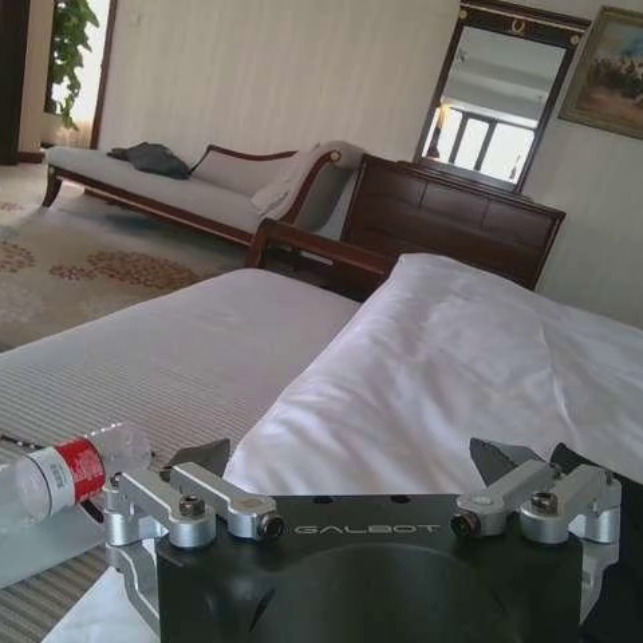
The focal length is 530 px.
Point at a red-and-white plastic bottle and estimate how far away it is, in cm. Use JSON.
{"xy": [59, 476], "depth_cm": 50.3}
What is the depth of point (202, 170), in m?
3.651
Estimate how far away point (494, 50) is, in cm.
306.7
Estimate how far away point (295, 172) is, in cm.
302.1
